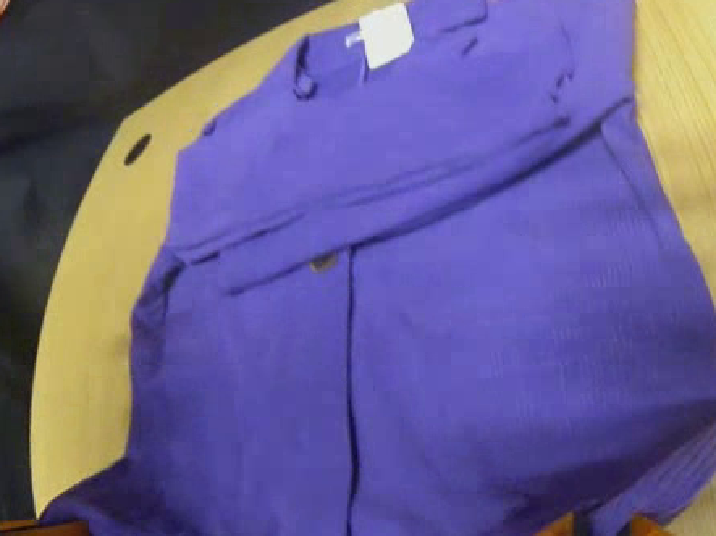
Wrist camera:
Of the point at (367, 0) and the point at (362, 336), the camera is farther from the point at (367, 0).
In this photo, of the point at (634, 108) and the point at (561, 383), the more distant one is the point at (634, 108).
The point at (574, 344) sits 22 centimetres from the camera.
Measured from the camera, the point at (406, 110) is 33 centimetres away.
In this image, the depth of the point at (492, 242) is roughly 27 centimetres.
